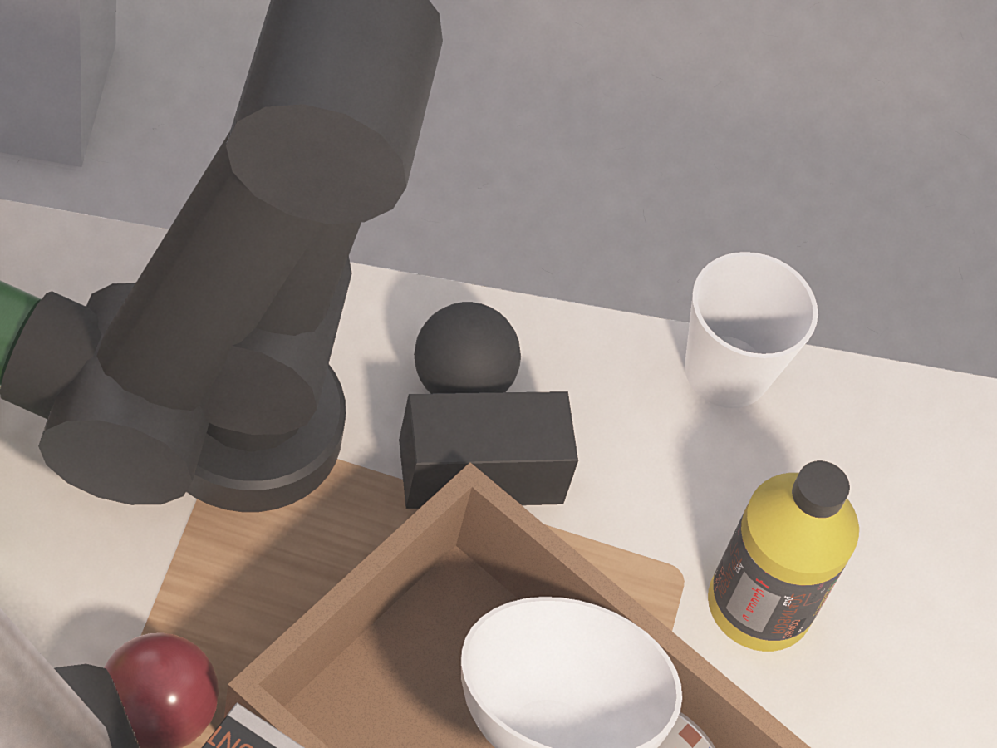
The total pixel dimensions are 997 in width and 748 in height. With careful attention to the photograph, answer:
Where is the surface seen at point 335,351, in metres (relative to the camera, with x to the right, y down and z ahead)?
(-0.104, -0.014, 1.448)

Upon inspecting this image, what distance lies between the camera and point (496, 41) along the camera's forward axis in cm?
287.0

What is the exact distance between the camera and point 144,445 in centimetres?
127.1

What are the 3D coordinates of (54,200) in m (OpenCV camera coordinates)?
(-0.515, -0.201, 2.639)

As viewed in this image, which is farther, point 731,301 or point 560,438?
point 731,301

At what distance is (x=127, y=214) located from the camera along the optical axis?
2.64 meters

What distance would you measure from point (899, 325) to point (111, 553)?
1553 mm

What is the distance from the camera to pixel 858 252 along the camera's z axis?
9.094ft

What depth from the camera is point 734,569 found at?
1.33 metres

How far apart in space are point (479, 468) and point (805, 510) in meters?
0.20

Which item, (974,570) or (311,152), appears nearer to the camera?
(311,152)

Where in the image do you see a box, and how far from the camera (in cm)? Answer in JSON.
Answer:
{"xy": [491, 441], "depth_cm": 136.3}

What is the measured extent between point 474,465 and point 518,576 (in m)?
0.07

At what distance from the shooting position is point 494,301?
4.879ft

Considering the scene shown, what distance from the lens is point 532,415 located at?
137.7 centimetres

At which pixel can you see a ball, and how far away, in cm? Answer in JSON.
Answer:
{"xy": [467, 351], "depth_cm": 138.7}

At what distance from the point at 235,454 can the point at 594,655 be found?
24.8cm

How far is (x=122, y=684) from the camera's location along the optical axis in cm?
124.0

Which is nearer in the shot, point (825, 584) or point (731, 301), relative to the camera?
point (825, 584)
